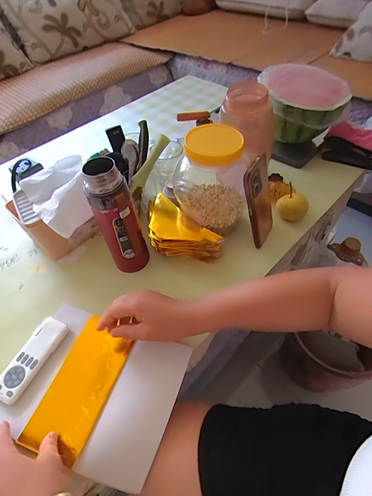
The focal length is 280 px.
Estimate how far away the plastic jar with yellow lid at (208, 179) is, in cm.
52.5
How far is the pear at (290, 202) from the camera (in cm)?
57.4
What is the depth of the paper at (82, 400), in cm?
41.0
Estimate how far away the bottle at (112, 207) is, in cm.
46.1
